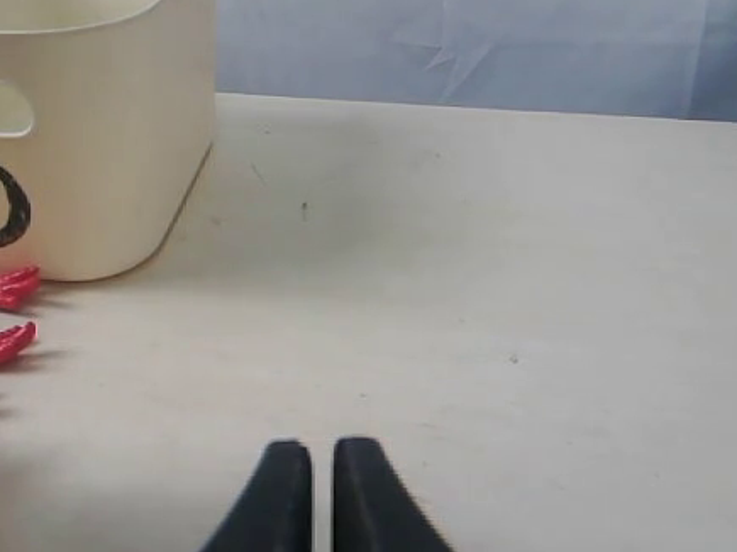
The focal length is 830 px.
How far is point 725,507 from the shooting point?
1.125ft

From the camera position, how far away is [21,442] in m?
0.35

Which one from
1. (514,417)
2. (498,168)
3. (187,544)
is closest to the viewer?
(187,544)

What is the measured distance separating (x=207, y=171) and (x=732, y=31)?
0.46 metres

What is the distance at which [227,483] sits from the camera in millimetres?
340

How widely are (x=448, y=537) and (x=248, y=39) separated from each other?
582 mm

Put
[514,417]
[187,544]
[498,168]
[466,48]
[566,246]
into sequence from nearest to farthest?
[187,544] → [514,417] → [566,246] → [498,168] → [466,48]

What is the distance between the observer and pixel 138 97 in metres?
0.41

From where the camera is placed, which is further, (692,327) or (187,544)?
(692,327)

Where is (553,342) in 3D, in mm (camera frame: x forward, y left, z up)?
(424, -92, -33)

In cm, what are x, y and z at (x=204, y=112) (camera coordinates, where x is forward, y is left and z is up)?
(55.7, 11.1, 11.0)

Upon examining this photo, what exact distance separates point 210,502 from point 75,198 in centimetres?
16.9

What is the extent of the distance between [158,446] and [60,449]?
1.63 inches

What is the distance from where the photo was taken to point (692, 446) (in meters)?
0.37

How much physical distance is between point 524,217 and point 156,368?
25.2cm

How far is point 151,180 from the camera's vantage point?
17.46 inches

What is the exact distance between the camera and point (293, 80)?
2.622 ft

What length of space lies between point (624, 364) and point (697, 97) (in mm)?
425

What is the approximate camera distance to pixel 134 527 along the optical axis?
320 mm

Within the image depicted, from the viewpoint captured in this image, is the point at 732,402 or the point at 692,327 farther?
the point at 692,327

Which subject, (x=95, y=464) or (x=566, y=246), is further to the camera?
(x=566, y=246)

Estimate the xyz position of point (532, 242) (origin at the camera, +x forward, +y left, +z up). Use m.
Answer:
(0.503, -0.097, 0.020)

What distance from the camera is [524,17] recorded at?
0.73 m
